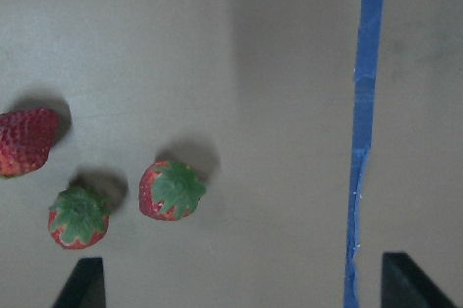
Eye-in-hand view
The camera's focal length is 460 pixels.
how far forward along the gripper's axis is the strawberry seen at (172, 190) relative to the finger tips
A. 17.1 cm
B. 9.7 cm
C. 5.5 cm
C
